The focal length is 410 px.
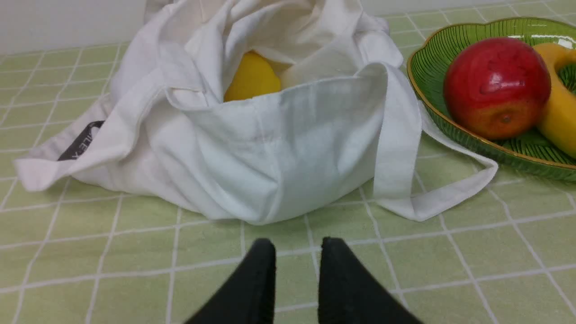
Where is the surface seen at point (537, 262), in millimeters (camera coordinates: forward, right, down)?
(271, 165, 64)

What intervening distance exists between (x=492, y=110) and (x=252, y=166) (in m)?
0.200

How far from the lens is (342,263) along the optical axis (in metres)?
0.097

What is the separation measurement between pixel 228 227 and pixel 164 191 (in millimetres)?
53

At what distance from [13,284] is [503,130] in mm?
373

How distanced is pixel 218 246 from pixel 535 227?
0.743 feet

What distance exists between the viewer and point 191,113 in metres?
0.232

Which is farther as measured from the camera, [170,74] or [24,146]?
[24,146]

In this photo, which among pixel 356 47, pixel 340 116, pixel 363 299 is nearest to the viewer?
pixel 363 299

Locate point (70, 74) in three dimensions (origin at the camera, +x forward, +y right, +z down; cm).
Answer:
(47.2, -25.3, -10.7)

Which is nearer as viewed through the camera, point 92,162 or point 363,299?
point 363,299

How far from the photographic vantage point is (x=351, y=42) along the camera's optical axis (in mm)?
315

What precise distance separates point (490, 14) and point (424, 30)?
116 millimetres

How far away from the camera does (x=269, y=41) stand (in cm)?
35.1

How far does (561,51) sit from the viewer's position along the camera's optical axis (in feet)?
1.303

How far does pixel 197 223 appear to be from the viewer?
30.3cm

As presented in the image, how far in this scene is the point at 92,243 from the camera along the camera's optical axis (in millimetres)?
292

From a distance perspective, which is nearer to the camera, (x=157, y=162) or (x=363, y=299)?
(x=363, y=299)

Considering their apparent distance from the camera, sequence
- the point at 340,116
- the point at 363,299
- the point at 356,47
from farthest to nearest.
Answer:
the point at 356,47, the point at 340,116, the point at 363,299

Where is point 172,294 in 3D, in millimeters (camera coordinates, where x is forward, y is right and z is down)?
(261, -75, 82)

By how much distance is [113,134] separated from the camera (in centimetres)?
25.7

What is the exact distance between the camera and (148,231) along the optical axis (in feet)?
0.980

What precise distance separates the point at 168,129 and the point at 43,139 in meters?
0.199
